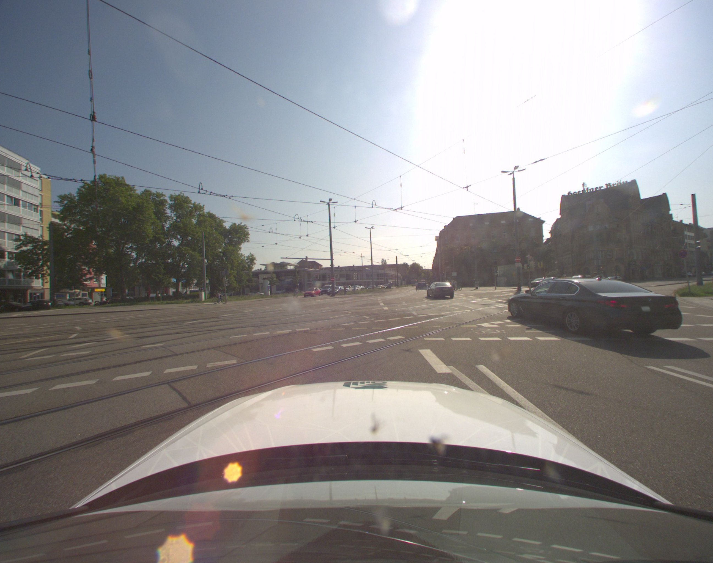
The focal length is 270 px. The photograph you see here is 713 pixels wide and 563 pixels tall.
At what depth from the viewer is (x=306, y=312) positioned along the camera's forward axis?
15622mm

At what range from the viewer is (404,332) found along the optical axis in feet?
25.8

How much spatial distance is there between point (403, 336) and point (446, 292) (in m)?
16.1

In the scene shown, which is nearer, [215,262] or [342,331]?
[342,331]

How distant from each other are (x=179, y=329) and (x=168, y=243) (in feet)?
163

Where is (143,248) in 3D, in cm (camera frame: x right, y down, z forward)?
(-3390, -482, 4140)

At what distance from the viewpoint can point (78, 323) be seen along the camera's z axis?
15937mm

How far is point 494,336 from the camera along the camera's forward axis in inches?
276

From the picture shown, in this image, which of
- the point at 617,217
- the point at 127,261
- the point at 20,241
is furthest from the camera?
the point at 617,217

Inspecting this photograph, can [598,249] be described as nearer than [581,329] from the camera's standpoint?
No

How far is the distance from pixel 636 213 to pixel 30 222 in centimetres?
13121

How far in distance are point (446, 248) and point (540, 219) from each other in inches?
1049

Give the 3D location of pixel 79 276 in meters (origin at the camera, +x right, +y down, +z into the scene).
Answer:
(-36.57, -0.40, 34.66)

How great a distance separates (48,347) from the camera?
26.7 ft

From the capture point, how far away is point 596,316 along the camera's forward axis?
20.7 feet

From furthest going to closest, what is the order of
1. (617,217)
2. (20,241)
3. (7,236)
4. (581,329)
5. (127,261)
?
(617,217) > (127,261) > (7,236) > (20,241) > (581,329)

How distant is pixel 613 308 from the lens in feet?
19.7

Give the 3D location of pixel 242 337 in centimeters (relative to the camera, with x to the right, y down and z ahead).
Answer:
(-370, 177, 828)

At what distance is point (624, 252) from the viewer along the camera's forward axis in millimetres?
65188

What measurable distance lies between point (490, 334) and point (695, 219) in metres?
27.2

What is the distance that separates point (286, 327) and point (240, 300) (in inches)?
1372

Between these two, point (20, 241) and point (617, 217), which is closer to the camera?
point (20, 241)

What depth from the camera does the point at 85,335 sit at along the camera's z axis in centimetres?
1053
